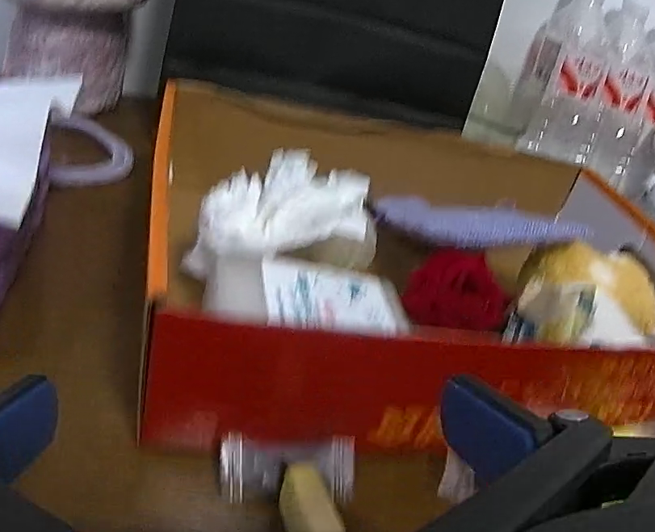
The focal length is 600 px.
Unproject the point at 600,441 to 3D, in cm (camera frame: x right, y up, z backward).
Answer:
(4.5, -2.8, -8.8)

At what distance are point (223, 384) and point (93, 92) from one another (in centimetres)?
35.5

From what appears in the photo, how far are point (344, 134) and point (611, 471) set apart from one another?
0.34 m

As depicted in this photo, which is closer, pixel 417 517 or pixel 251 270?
pixel 417 517

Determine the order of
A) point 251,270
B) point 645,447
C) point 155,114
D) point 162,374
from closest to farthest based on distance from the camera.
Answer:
point 645,447 → point 162,374 → point 251,270 → point 155,114

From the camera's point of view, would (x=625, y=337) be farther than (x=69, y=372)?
Yes

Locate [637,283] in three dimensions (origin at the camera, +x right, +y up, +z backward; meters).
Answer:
(0.195, -0.013, -0.342)

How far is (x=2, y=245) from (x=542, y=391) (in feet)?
0.76

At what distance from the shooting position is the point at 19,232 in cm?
25.4

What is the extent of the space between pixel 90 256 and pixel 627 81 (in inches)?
21.63

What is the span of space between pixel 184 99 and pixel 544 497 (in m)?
0.34

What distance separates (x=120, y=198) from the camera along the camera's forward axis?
0.37 m

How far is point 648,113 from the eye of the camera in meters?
0.59

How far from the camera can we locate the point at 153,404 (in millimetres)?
200

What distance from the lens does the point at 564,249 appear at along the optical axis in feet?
1.10

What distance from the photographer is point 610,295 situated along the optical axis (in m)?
0.32

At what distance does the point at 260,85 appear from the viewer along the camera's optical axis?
45.7 cm

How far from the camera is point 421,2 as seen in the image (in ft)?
1.45

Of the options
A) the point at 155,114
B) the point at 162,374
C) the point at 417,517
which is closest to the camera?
the point at 162,374

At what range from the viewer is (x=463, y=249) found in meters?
0.31

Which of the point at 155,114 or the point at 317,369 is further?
the point at 155,114

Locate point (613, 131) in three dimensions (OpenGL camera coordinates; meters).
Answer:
(0.319, 0.142, -0.601)

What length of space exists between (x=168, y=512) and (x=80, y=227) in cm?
19.4
